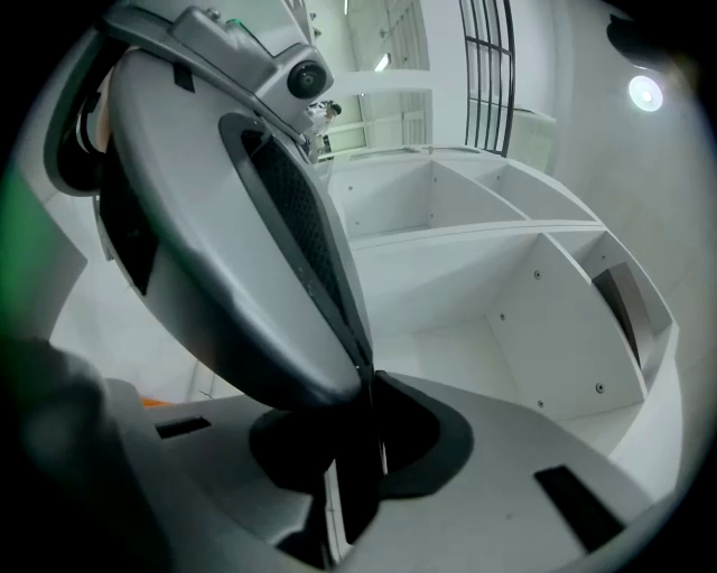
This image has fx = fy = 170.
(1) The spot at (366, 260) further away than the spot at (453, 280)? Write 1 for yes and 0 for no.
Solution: 0
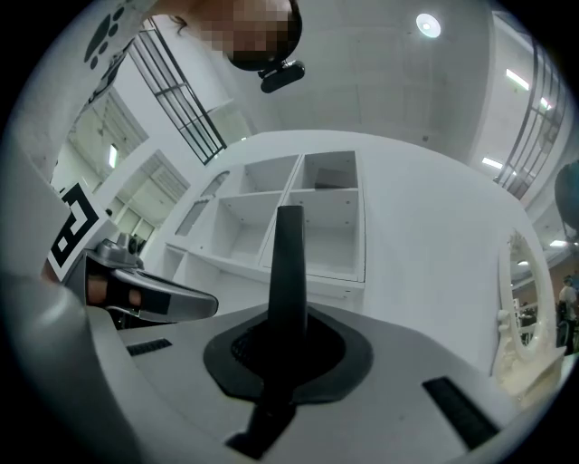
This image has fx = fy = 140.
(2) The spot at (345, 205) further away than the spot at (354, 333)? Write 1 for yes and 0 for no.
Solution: 1
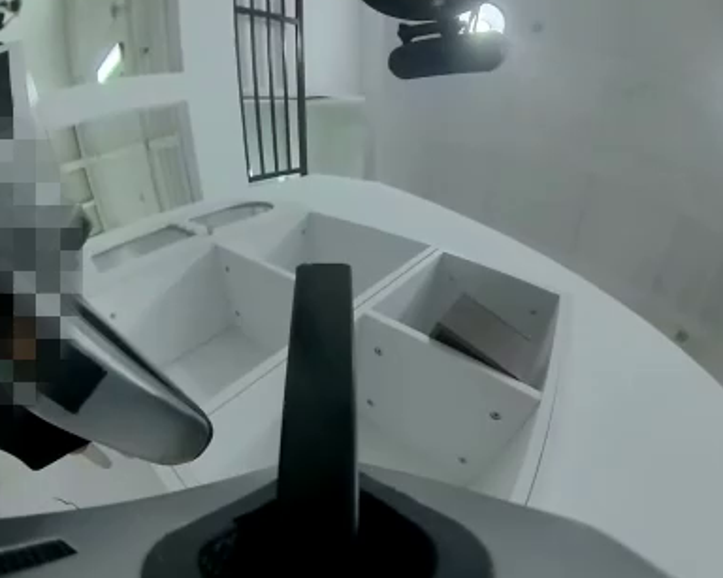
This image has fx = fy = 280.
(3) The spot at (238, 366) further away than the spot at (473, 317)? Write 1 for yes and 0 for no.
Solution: 1
